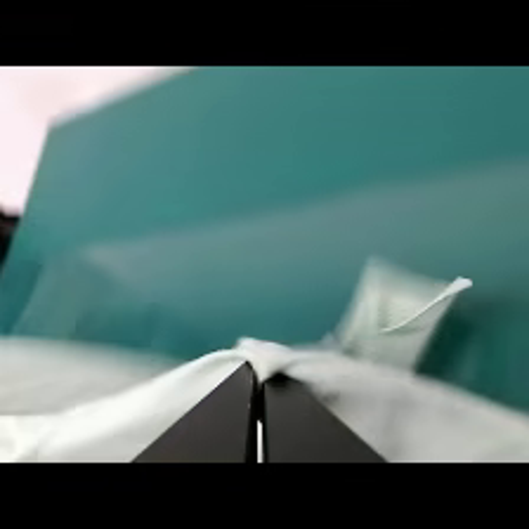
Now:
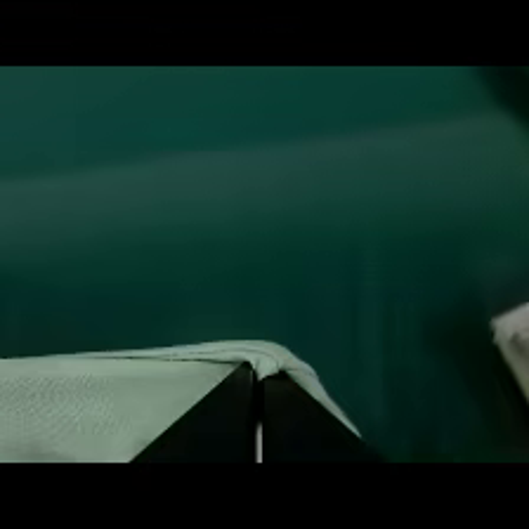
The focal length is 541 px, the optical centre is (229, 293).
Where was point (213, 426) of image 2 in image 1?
on the gripper
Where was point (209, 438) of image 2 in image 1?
on the gripper
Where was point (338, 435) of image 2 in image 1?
on the gripper
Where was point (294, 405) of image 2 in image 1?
on the gripper
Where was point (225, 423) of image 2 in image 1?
on the gripper
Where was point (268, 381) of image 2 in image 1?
on the gripper
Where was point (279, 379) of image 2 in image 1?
on the gripper
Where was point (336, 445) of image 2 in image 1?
on the gripper
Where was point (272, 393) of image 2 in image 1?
on the gripper
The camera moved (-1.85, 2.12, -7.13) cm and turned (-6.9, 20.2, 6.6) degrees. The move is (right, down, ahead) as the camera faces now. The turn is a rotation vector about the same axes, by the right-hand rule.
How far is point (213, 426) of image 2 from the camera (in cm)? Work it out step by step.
Same point in image 1: it moves with the camera, so can't triangulate
Depth ≈ 11.9 cm
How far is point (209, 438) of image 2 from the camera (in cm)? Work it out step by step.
Same point in image 1: it moves with the camera, so can't triangulate
Depth ≈ 11.3 cm
